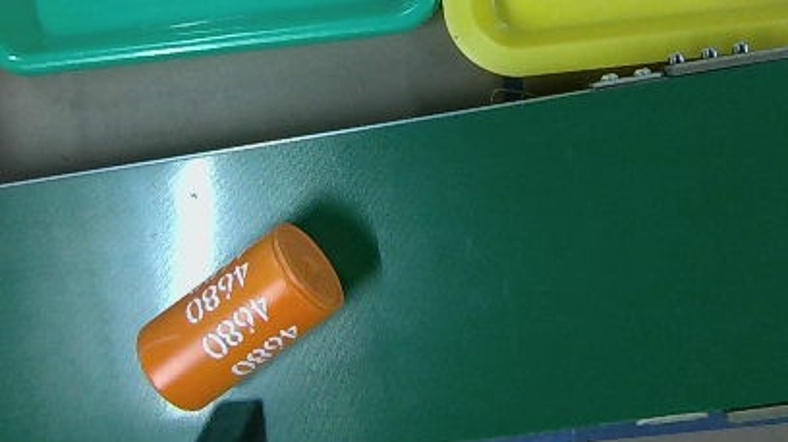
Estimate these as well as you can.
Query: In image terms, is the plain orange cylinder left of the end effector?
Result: Yes.
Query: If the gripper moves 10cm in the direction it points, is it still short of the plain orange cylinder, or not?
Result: Yes.
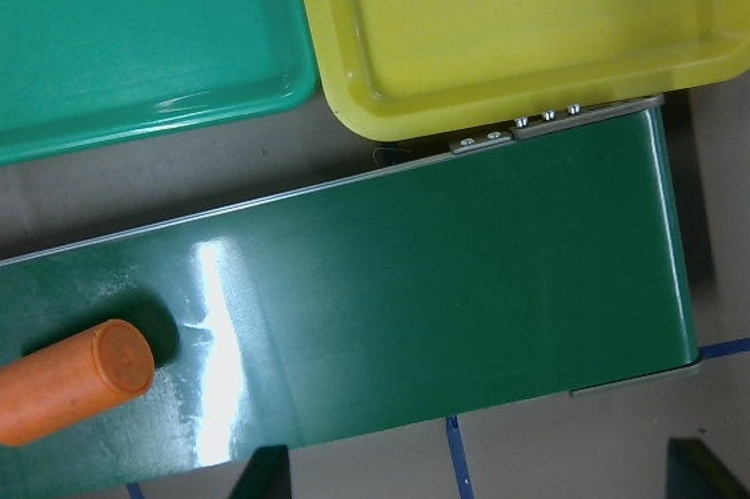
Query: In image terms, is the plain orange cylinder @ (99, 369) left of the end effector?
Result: Yes.
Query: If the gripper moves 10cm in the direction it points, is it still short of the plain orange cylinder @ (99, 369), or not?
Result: Yes.
